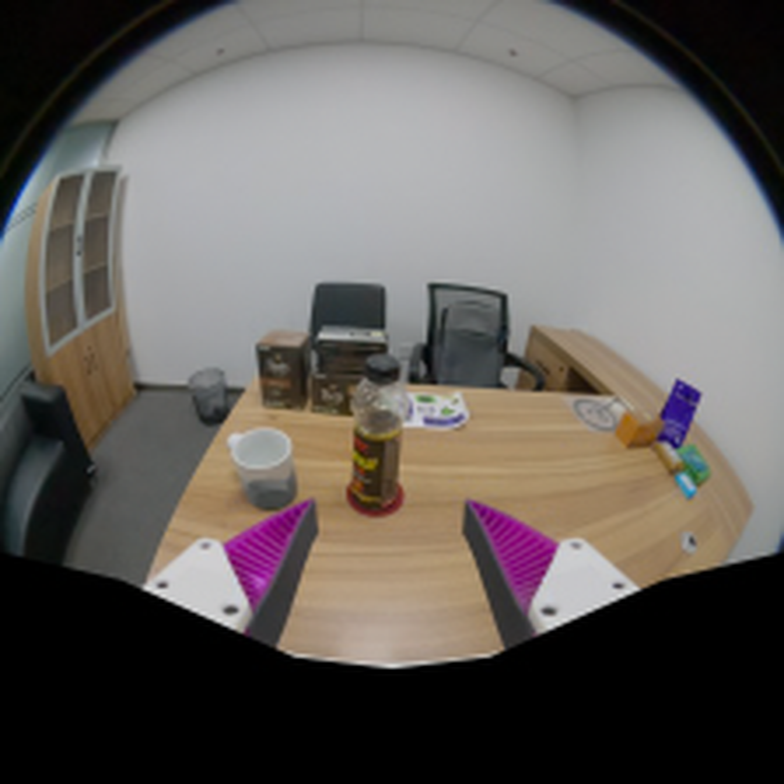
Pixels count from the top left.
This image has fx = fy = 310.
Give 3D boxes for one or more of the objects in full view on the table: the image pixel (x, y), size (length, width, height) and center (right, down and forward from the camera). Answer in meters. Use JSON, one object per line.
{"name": "white mug", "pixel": [264, 463], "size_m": [0.095, 0.091, 0.091], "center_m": [-0.187, 0.119, 0.420]}

